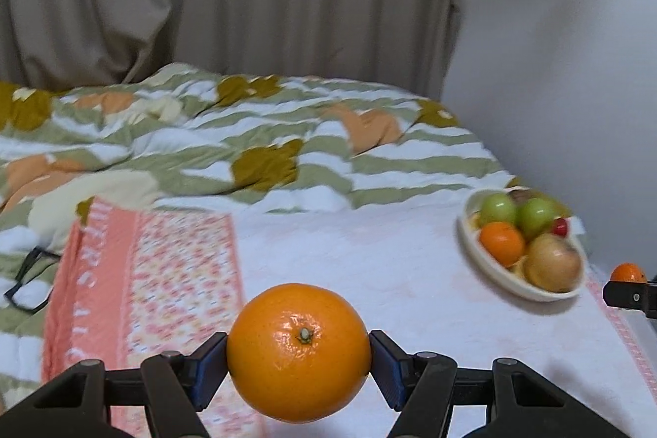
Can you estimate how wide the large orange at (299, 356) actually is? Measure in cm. 5.4 cm
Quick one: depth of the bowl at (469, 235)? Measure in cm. 38.8 cm
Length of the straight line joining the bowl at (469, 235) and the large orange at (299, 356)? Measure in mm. 332 mm
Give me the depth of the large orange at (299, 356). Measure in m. 0.124 m
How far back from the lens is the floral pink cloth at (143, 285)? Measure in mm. 338 mm
